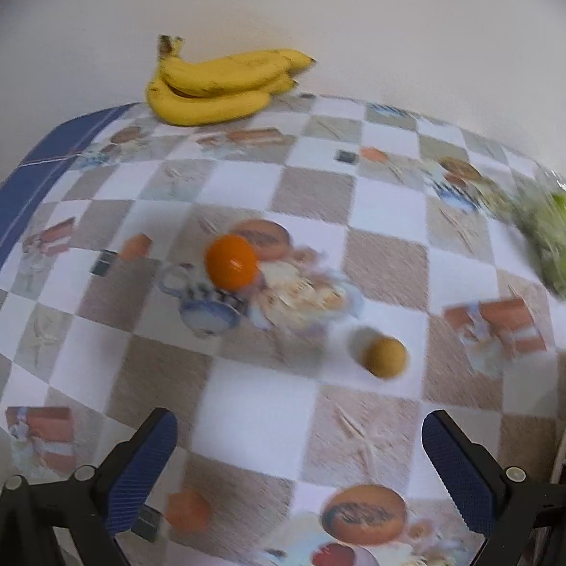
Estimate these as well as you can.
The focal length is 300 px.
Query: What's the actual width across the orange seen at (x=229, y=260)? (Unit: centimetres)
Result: About 3.2 cm, judging by the image.
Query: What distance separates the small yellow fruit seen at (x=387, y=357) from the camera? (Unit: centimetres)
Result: It's 16.0 cm away.
